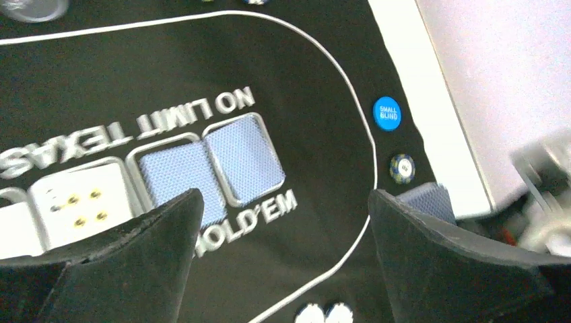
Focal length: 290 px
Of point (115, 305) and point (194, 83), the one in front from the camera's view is point (115, 305).
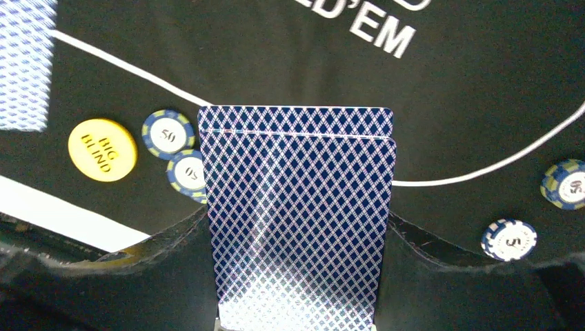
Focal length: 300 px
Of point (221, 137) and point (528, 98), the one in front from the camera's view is point (221, 137).
